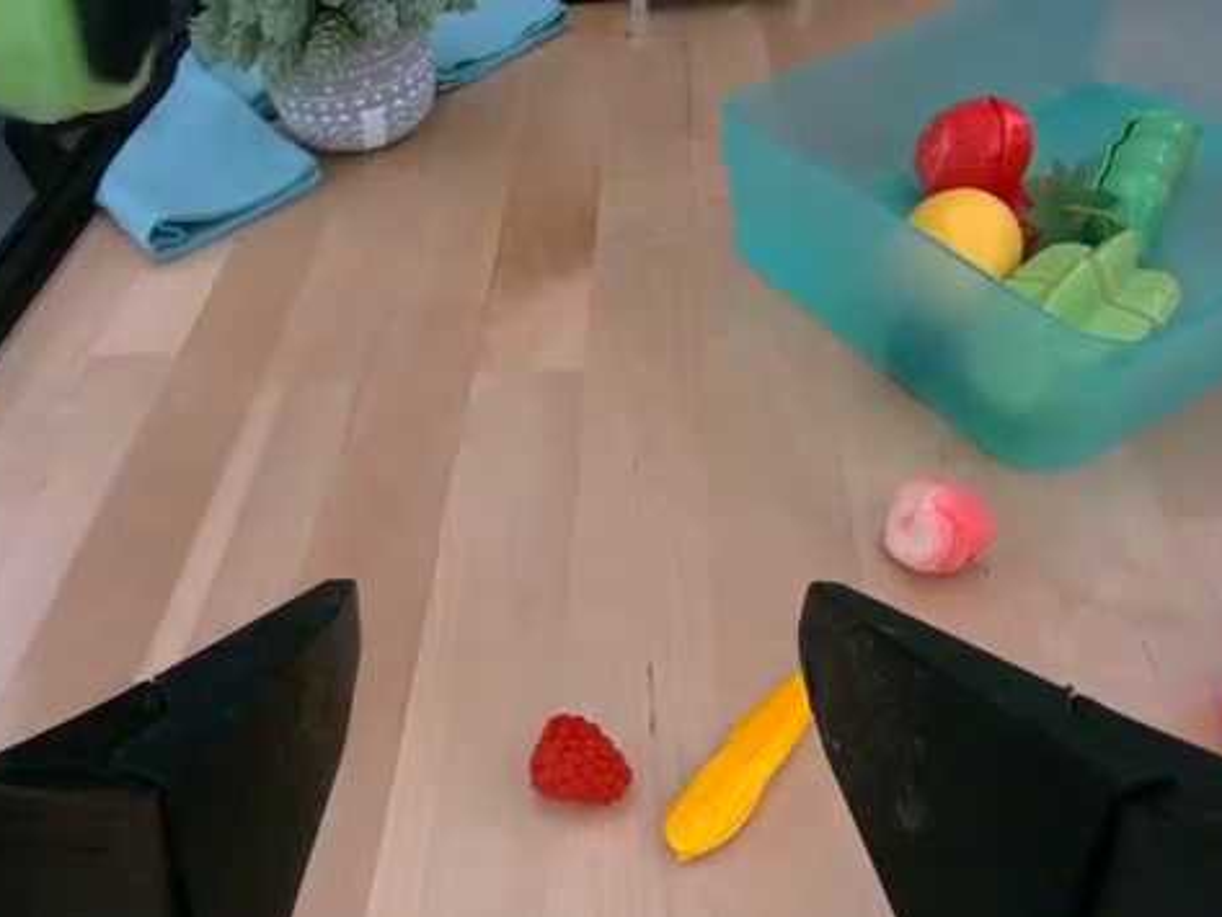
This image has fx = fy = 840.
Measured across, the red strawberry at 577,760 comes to 25 millimetres.
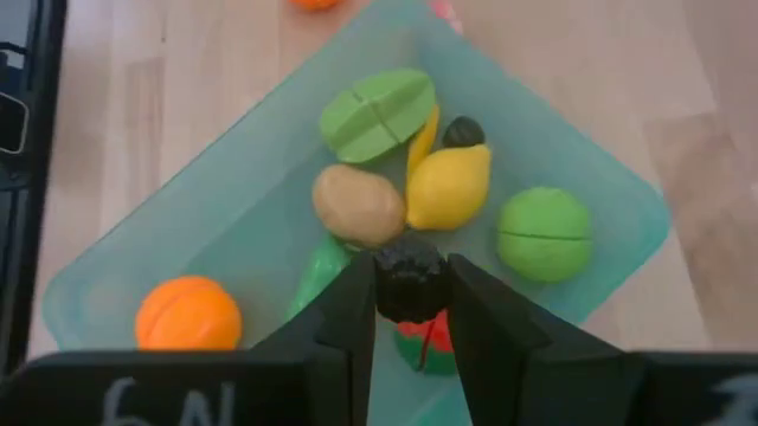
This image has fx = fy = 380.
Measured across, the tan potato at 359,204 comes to 56 millimetres.
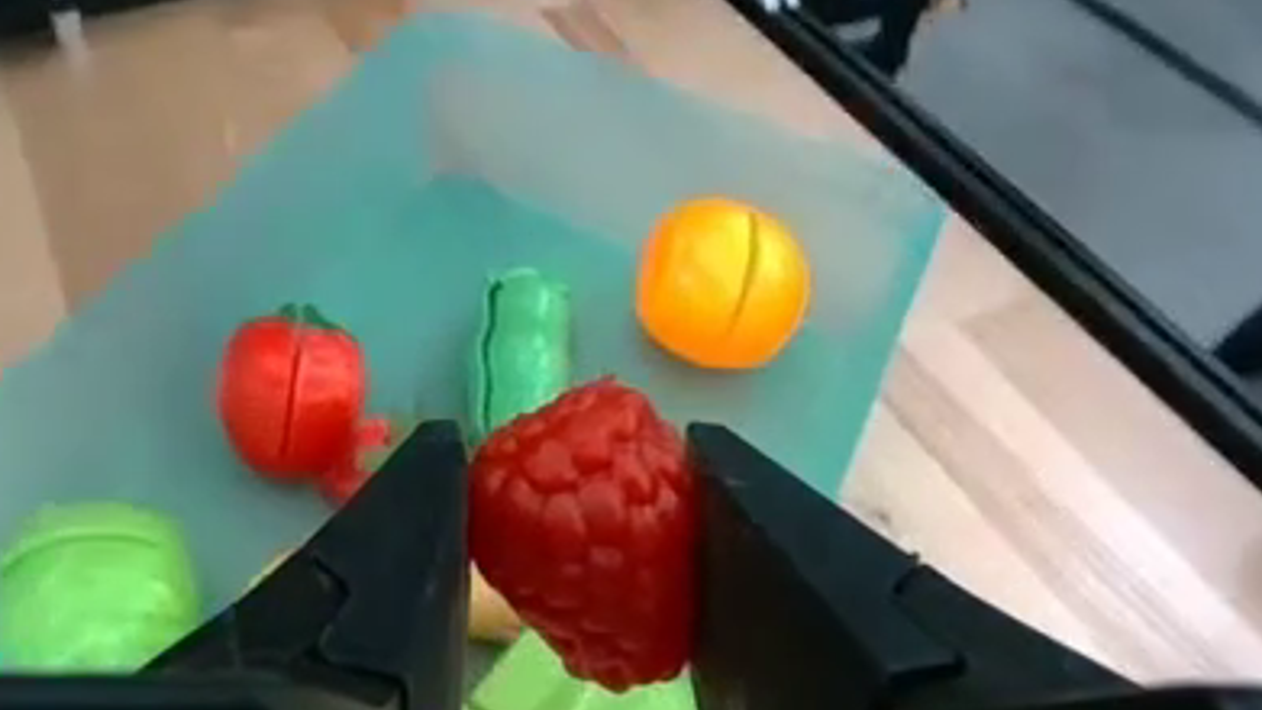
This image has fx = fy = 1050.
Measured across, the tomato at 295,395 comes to 39 millimetres.
